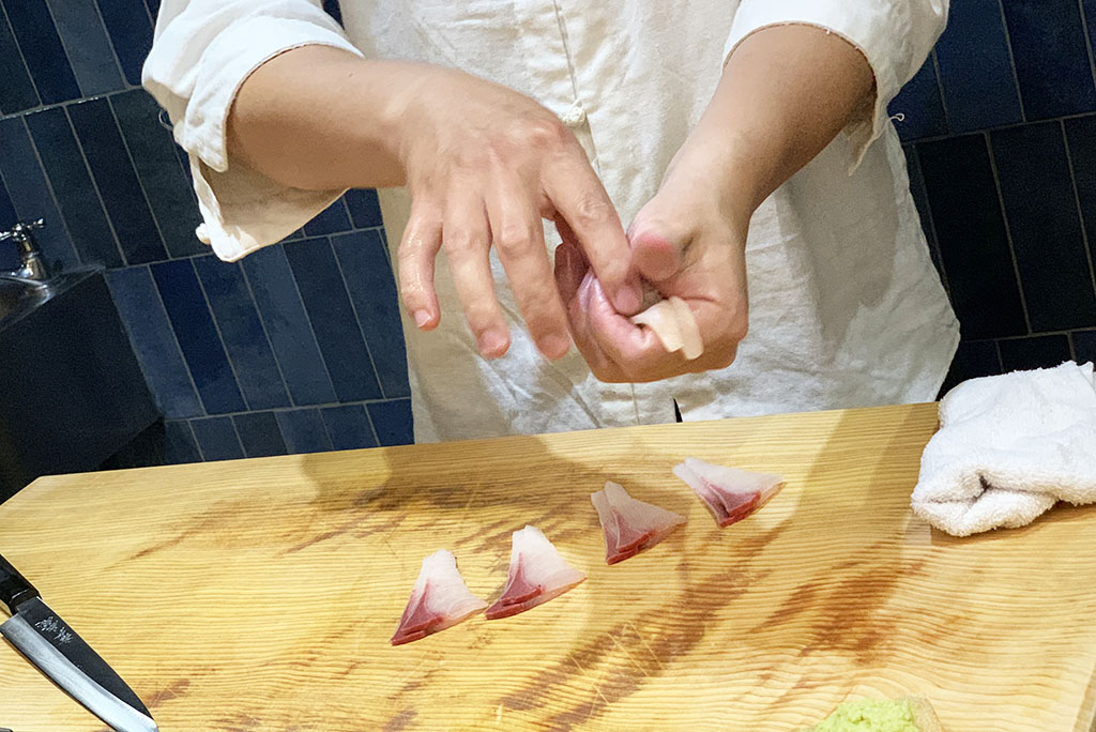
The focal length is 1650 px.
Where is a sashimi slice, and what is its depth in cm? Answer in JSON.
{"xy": [728, 489], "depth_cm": 96.3}
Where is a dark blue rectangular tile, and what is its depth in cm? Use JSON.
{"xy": [972, 235], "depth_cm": 145.5}
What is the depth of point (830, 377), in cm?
112.2
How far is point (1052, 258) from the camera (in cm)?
143.0
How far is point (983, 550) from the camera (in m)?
0.865
